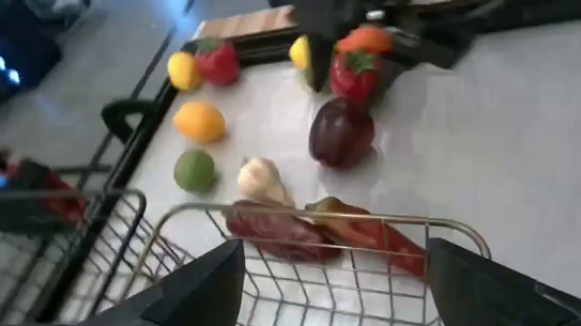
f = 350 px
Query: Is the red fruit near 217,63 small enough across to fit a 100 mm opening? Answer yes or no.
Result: yes
